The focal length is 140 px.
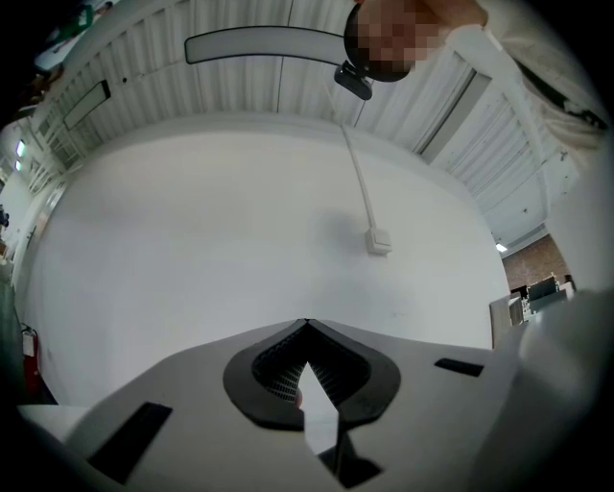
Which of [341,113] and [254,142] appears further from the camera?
[341,113]

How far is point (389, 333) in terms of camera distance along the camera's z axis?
0.39 meters

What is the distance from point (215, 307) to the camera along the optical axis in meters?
0.35

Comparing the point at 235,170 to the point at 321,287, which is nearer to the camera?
the point at 321,287

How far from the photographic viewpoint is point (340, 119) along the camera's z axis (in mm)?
1058

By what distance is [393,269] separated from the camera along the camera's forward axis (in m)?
0.49

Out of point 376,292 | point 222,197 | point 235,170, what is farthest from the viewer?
point 235,170

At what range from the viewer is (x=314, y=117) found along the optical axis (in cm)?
104.2

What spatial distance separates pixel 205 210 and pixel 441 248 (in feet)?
3.63

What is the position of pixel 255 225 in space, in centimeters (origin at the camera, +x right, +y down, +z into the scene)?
(-17.7, -7.2, 47.6)

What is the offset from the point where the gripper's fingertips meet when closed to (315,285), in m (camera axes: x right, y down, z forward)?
(0.015, 0.064, 0.312)

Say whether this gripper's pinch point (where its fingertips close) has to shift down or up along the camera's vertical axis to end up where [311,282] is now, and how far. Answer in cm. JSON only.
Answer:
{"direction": "down", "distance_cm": 5.6}

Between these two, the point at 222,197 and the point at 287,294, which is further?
the point at 222,197

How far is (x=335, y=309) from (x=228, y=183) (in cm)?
63.2

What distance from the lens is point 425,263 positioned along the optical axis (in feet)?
1.76

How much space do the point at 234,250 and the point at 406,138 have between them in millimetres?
1799

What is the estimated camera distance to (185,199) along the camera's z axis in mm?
476

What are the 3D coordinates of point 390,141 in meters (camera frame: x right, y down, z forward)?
(0.827, -1.040, 1.138)

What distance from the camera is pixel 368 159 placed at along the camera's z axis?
2.706ft

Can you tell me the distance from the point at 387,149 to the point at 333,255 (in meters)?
1.16

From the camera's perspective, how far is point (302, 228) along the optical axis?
0.50m

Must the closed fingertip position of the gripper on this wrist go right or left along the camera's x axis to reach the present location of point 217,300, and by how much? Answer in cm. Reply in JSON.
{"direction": "left", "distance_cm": 26.1}

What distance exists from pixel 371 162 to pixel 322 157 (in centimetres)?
34.0

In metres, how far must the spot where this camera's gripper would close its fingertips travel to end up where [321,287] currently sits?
0.32

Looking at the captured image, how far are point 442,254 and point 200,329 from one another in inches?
41.21

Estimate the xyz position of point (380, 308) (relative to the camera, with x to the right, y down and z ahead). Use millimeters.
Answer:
(236, 203, 421)

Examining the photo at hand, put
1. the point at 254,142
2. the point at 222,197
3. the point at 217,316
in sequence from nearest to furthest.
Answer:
the point at 217,316
the point at 222,197
the point at 254,142
